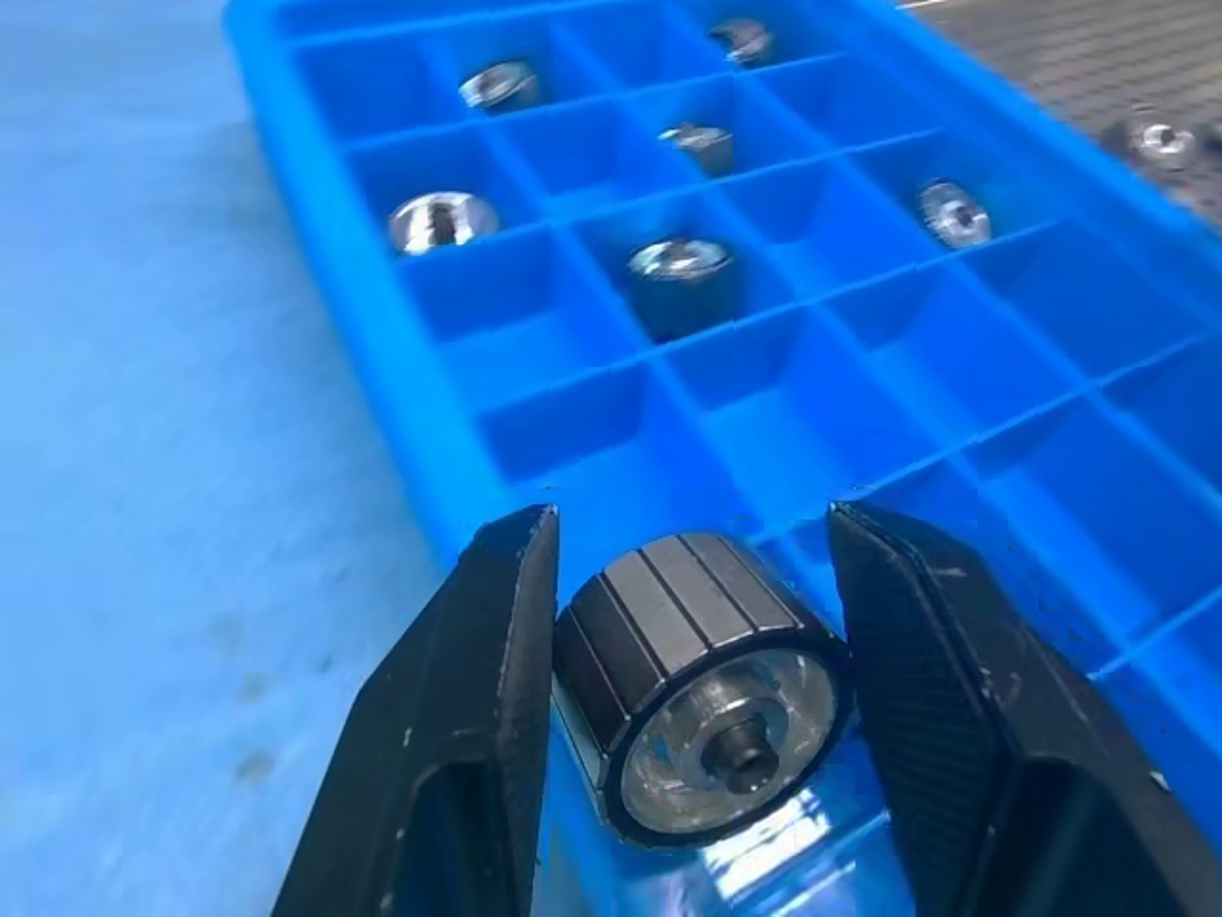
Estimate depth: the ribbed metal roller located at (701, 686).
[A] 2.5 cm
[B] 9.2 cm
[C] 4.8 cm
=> B
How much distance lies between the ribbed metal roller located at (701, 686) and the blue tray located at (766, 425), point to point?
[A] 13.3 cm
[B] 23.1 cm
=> A
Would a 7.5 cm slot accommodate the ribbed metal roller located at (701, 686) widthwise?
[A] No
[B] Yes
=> B
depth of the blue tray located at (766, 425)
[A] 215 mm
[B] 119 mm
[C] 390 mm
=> A
